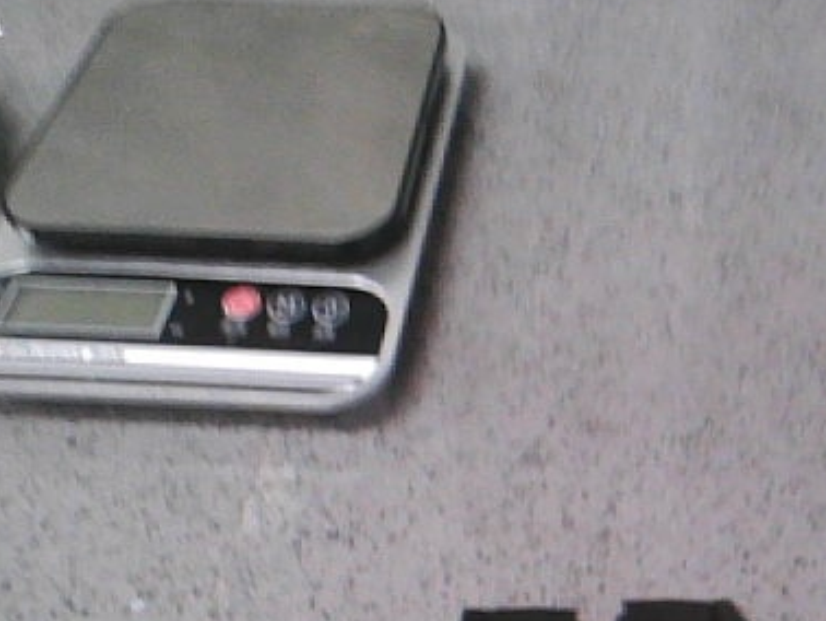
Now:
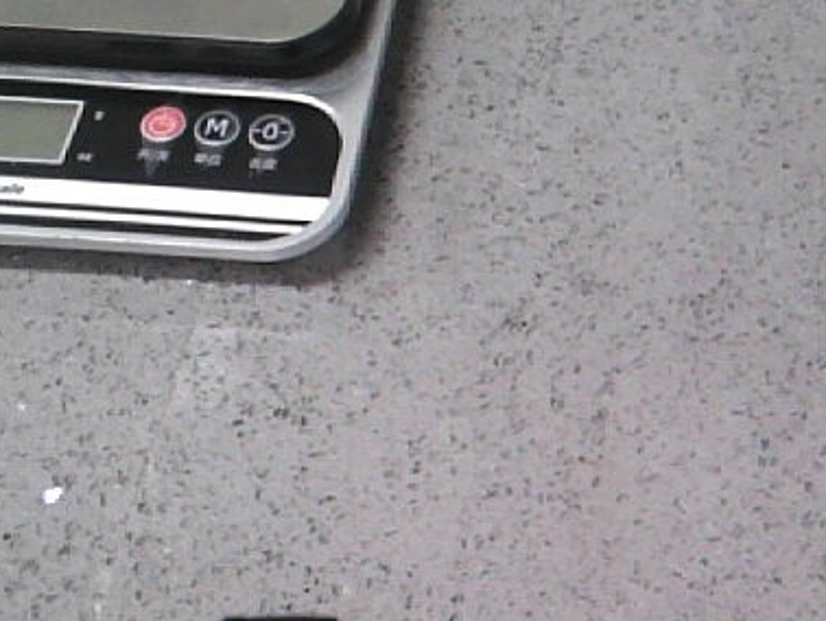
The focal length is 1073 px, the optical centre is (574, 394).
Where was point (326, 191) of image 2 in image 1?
[375, 354]
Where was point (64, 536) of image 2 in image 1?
out of view
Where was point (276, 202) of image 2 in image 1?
[333, 364]
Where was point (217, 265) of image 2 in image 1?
[281, 416]
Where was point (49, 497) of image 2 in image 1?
[134, 607]
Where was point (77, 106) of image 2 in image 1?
[171, 291]
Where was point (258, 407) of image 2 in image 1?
[314, 531]
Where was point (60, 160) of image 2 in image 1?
[155, 334]
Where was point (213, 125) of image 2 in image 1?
[282, 303]
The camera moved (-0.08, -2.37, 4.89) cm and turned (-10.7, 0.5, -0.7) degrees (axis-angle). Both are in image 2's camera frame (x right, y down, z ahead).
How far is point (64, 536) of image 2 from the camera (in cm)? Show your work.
Match in image 1: out of view, so can't triangulate
Estimated depth ≈ 25.6 cm
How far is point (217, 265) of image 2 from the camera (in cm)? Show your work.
Match in image 1: (281, 416)
Lens distortion: small
Without the rotation = (281, 416) rotated by (10.7, -0.5, 0.7) degrees = (268, 210)
Shift in y = 210 - 265 = -55 px
Pixels from centre = 210 - 394 = -184 px
Depth = (focal length × move down - pixels from centre × move ahead) / shift = (1073 × (-2.37) - (-184) × 4.89) / (-55) = (-2543.01 - (-899.76)) / (-55) = -1643.25 / (-55) = 29.9 cm
